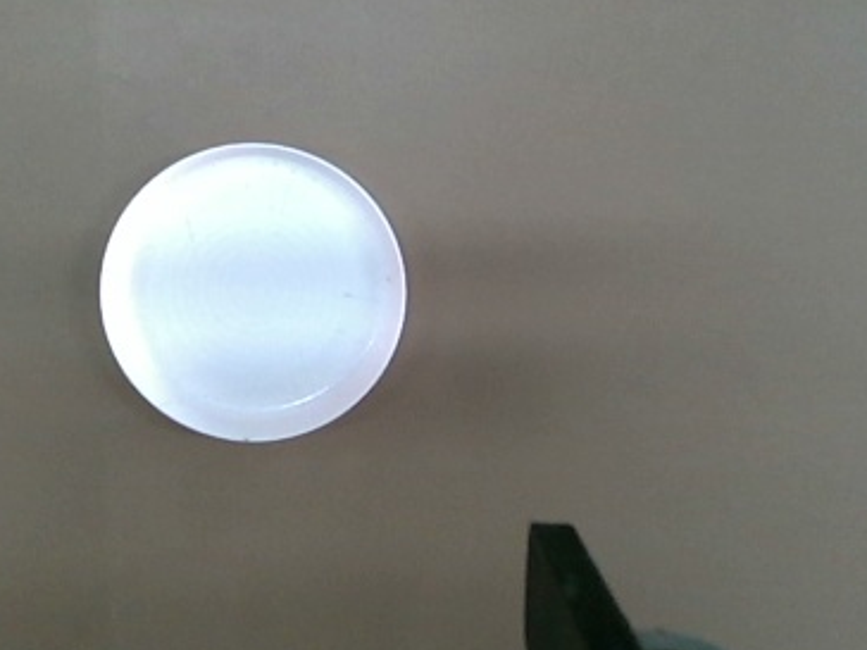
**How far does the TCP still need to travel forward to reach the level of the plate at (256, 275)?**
~410 millimetres

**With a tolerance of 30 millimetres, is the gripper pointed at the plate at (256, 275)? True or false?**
false

